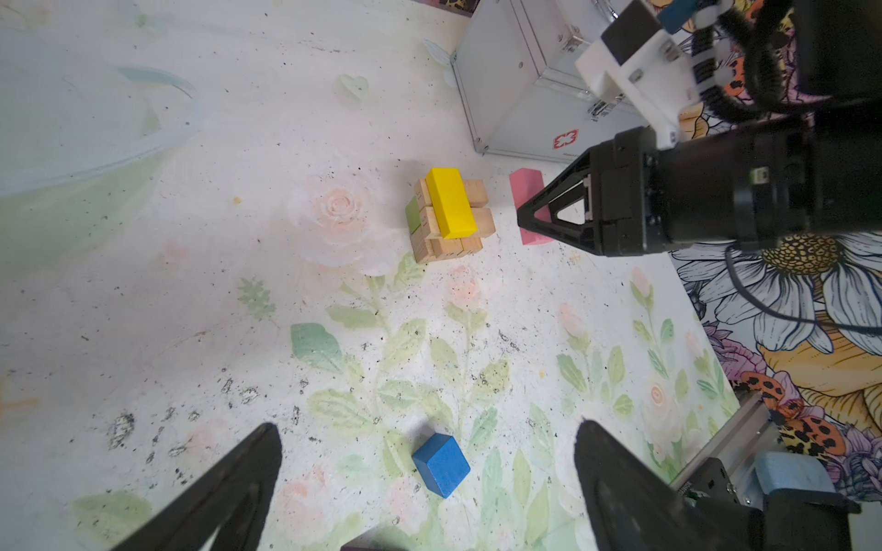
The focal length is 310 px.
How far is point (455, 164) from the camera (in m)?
0.398
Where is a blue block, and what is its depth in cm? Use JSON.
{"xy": [439, 460], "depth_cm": 24.3}
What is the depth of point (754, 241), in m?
0.160
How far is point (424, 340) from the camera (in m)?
0.302
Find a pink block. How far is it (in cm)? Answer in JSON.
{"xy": [525, 180], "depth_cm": 26.8}
